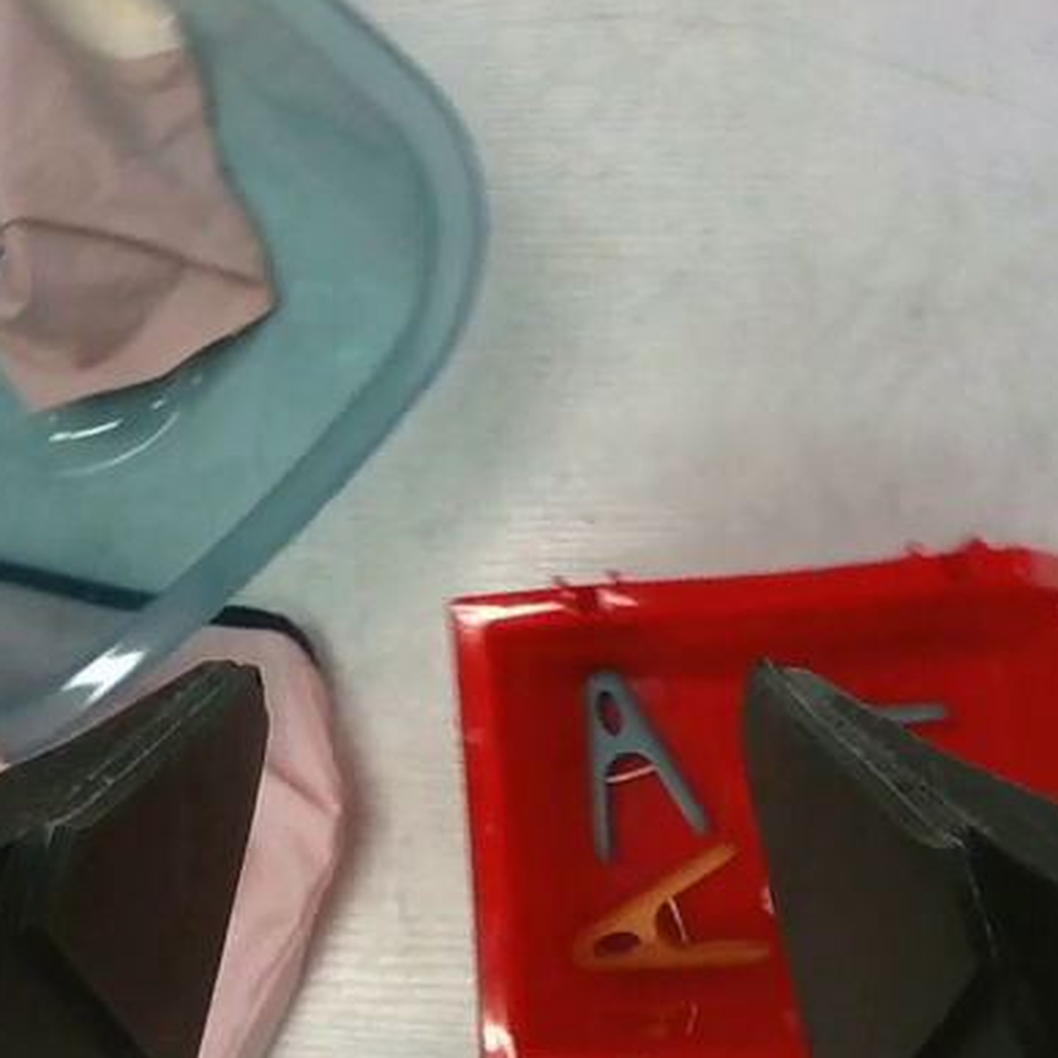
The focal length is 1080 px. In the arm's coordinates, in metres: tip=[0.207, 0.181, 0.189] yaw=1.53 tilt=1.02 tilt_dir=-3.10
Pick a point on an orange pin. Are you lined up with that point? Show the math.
Orange pin: at (658, 925)
Spot straight below the gripper: (561, 685)
Error right in the picture ≈ 0.026 m
Error up in the picture ≈ -0.069 m
Picture right, in the arm's axes = (cos(yaw), sin(yaw)) = (cos(1.53), sin(1.53)) = (0.041, 0.999)
Picture up, in the arm's axes = (-sin(yaw), cos(yaw)) = (-0.999, 0.041)
Move = error right · picture right + error up · picture up = 0.026 · (0.041, 0.999) + (-0.069) · (-0.999, 0.041) = (0.070, 0.023) m
Target = tip + move = (0.207, 0.181) + (0.070, 0.023) = (0.277, 0.204) m
Distance to move = √(0.070² + 0.023²) = 0.074 m
Lined up (within 0.02 m)? 0.074 ≥ 0.02, so no
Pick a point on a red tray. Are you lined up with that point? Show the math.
Red tray: at (535, 1007)
Spot straight below the gripper: (561, 685)
Error right in the picture ≈ -0.004 m
Error up in the picture ≈ -0.076 m
Picture right, in the arm's axes = (cos(yaw), sin(yaw)) = (cos(1.53), sin(1.53)) = (0.041, 0.999)
Picture up, in the arm's axes = (-sin(yaw), cos(yaw)) = (-0.999, 0.041)
Move = error right · picture right + error up · picture up = -0.004 · (0.041, 0.999) + (-0.076) · (-0.999, 0.041) = (0.076, -0.007) m
Target = tip + move = (0.207, 0.181) + (0.076, -0.007) = (0.283, 0.174) m
Distance to move = √(0.076² + (-0.007)²) = 0.076 m
Lined up (within 0.02 m)? 0.076 ≥ 0.02, so no
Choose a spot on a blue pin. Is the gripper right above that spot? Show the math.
Blue pin: at (612, 756)
Spot straight below the gripper: (561, 685)
Error right in the picture ≈ 0.013 m
Error up in the picture ≈ -0.020 m
Picture right, in the arm's axes = (cos(yaw), sin(yaw)) = (cos(1.53), sin(1.53)) = (0.041, 0.999)
Picture up, in the arm's axes = (-sin(yaw), cos(yaw)) = (-0.999, 0.041)
Move = error right · picture right + error up · picture up = 0.013 · (0.041, 0.999) + (-0.020) · (-0.999, 0.041) = (0.021, 0.012) m
Target = tip + move = (0.207, 0.181) + (0.021, 0.012) = (0.228, 0.193) m
Distance to move = √(0.021² + 0.012²) = 0.024 m
Lined up (within 0.02 m)? 0.024 ≥ 0.02, so no
